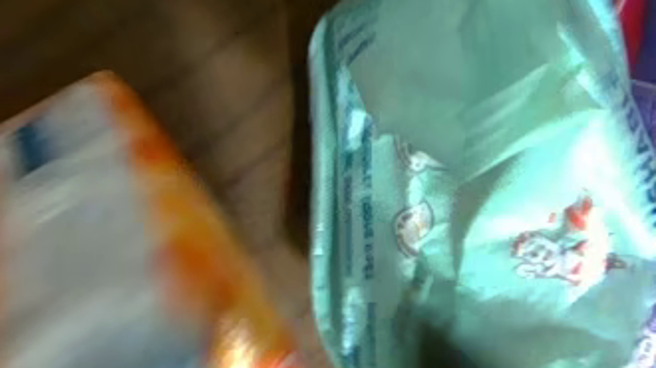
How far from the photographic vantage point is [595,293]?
0.376 ft

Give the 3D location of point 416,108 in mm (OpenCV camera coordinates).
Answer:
(12, -11, 94)

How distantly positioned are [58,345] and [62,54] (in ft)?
0.155

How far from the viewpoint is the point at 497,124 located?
9.5cm

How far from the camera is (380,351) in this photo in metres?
0.116

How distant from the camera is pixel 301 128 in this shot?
126mm

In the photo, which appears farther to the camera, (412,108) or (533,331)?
(533,331)

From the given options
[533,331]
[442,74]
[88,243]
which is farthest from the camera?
[533,331]

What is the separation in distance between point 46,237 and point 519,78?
0.214ft

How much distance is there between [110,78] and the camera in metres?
0.097

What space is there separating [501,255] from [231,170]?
0.048m

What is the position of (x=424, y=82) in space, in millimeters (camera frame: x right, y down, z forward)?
(13, -14, 93)

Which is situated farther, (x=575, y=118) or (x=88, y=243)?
(x=575, y=118)

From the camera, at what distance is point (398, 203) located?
4.08 inches

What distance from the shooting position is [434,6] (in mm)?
91

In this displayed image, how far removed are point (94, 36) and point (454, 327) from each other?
7.4cm

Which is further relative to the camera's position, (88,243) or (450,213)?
(450,213)

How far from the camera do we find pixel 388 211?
0.344ft

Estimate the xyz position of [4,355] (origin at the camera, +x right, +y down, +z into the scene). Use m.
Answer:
(-0.033, 0.018, 0.063)

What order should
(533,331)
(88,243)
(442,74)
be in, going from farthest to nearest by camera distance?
1. (533,331)
2. (442,74)
3. (88,243)

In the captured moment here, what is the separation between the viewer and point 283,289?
14.2 cm
